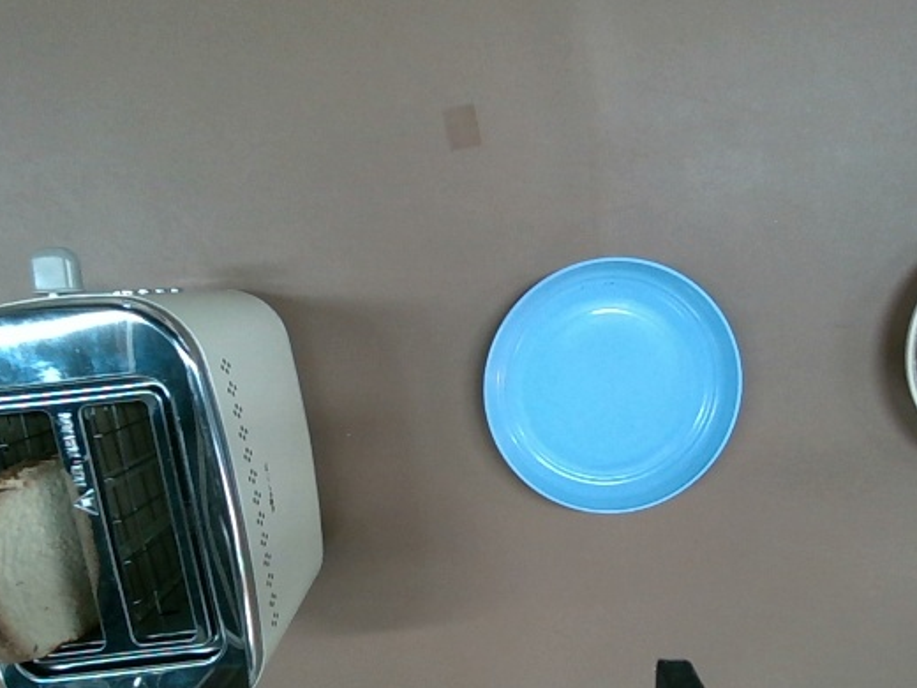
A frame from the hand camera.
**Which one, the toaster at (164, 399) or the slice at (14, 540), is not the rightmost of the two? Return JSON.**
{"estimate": "the slice"}

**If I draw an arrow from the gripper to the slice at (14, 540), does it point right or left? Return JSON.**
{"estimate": "left"}

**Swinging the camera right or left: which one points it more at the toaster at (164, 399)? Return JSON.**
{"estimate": "left"}

